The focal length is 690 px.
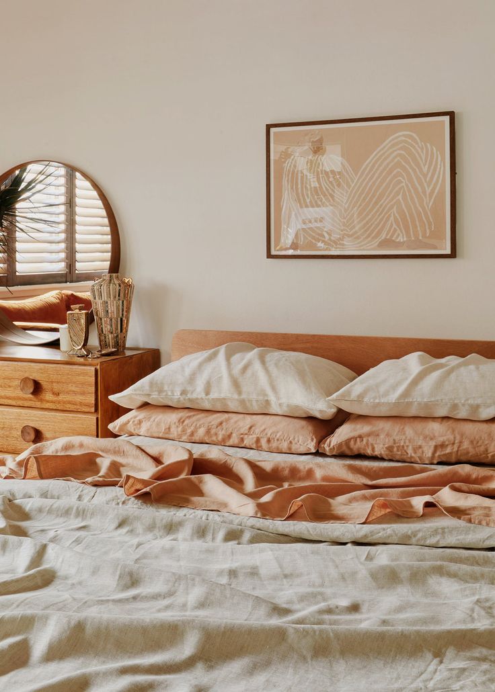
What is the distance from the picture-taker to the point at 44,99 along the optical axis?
3133mm

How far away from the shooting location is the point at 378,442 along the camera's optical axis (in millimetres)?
2006

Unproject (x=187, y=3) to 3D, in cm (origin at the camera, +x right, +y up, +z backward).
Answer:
(-25, 142, -285)

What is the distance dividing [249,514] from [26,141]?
7.67 ft

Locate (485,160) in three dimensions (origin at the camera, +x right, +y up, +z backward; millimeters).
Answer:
(861, 669, -2490)

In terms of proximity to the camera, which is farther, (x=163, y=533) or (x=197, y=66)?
(x=197, y=66)

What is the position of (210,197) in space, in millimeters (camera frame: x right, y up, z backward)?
(-153, 620, -2887)

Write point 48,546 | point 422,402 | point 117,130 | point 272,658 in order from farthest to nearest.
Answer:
point 117,130 > point 422,402 > point 48,546 > point 272,658

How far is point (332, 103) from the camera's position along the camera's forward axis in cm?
267

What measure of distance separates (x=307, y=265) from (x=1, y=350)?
1.37 meters

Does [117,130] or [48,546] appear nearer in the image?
[48,546]

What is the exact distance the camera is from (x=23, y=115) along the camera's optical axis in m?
3.18

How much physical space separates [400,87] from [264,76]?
547 millimetres

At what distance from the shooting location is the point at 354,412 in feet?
6.93

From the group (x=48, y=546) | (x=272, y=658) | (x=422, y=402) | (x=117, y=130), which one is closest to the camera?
(x=272, y=658)

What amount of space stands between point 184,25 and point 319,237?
1066 mm

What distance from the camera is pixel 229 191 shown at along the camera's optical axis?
2.86m

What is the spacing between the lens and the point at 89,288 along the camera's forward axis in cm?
302

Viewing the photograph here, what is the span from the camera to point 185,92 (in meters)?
2.89

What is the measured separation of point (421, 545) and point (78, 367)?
5.30 feet

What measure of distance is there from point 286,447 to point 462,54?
5.14ft

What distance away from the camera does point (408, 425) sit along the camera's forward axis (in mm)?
2010
